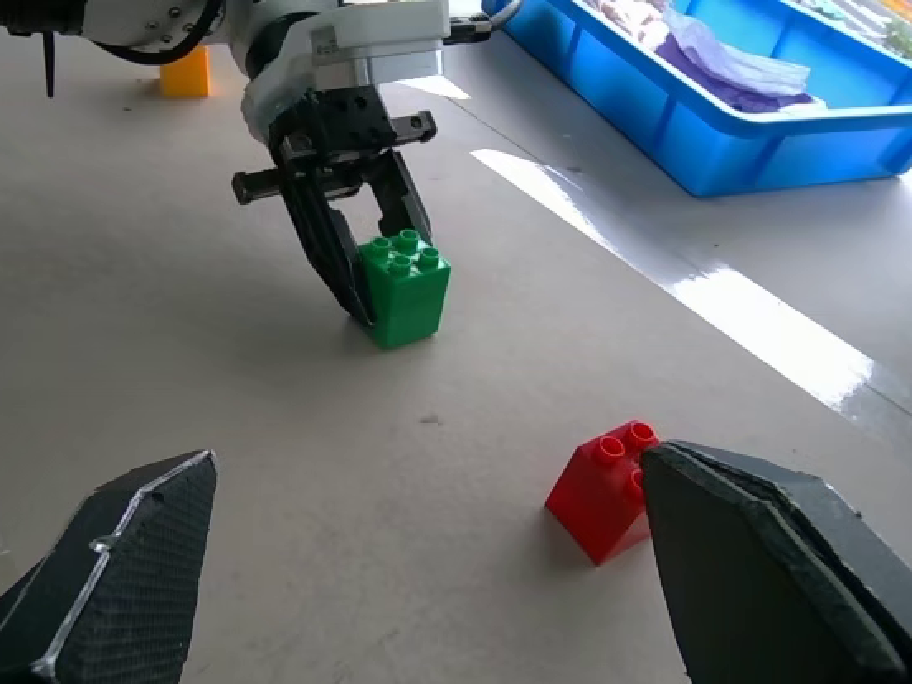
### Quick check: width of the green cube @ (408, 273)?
1.3 inches.

